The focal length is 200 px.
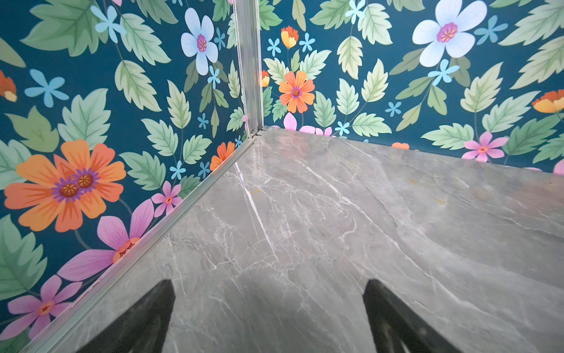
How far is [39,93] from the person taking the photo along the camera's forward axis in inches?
7.35

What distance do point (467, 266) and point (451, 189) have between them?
13.3 cm

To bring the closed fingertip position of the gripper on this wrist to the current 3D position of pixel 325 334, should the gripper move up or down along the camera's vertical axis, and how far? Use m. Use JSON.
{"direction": "down", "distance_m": 0.075}

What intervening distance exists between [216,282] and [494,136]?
517 millimetres

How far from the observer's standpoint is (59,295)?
0.759ft

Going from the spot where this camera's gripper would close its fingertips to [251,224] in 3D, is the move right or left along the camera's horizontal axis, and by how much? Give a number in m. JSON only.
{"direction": "left", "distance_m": 0.026}

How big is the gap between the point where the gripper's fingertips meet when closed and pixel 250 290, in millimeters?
121

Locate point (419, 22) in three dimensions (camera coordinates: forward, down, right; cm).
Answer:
(32.5, -23.8, 24.6)

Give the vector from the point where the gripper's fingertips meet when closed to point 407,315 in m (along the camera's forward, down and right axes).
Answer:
(-0.025, -0.006, 0.049)

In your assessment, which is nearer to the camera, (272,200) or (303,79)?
(272,200)

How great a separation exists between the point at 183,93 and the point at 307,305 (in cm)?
34.0

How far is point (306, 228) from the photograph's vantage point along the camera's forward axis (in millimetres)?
256

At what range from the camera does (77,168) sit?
225 mm

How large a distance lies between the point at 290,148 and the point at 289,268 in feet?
0.808

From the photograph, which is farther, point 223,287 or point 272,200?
point 272,200

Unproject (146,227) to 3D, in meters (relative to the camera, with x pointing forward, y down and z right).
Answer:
(0.322, 0.075, -0.201)

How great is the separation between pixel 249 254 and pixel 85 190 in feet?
0.683

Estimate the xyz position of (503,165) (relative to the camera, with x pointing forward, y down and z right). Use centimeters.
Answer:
(37.2, -2.3, 43.8)

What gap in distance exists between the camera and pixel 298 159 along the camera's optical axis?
37.9 centimetres

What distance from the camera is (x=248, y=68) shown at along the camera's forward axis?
45.4 centimetres

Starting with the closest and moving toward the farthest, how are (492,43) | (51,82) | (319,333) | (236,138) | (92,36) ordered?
(319,333) < (51,82) < (92,36) < (492,43) < (236,138)

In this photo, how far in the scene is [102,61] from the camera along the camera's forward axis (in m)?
0.226

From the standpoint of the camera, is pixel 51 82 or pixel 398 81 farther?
pixel 398 81

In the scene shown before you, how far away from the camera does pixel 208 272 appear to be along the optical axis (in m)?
0.215

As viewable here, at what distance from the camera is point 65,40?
19.5cm

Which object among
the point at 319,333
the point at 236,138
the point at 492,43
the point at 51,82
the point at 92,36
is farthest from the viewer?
the point at 236,138

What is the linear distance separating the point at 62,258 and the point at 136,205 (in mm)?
94
